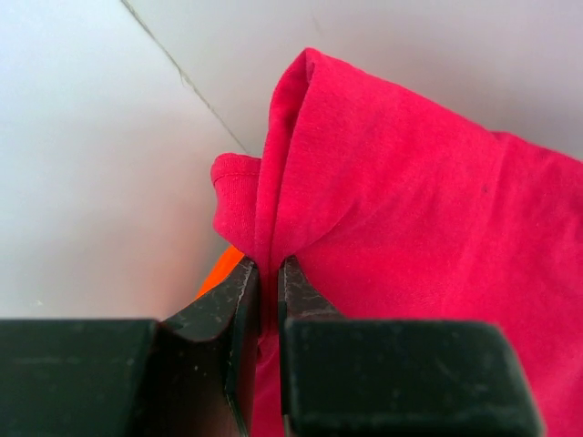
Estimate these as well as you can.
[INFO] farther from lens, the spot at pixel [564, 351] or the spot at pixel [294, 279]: the spot at pixel [564, 351]
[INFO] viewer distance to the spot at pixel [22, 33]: 16.0 centimeters
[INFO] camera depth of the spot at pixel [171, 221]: 26.5 centimeters
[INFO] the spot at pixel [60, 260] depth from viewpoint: 19.6 centimeters
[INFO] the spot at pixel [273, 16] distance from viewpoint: 18.0 centimeters
